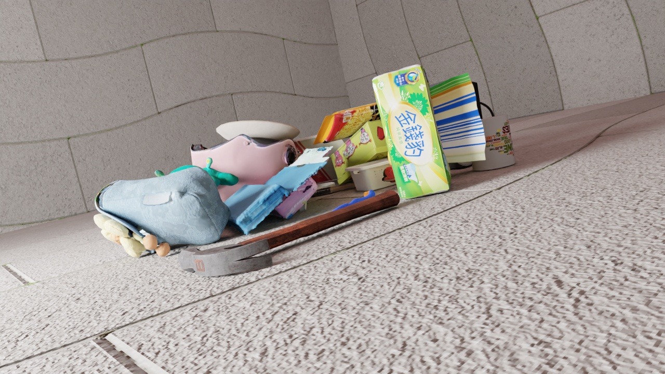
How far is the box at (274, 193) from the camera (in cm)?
82.5
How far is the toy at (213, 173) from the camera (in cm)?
92.1
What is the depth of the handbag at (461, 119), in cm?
102.8
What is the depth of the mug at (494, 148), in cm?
87.5
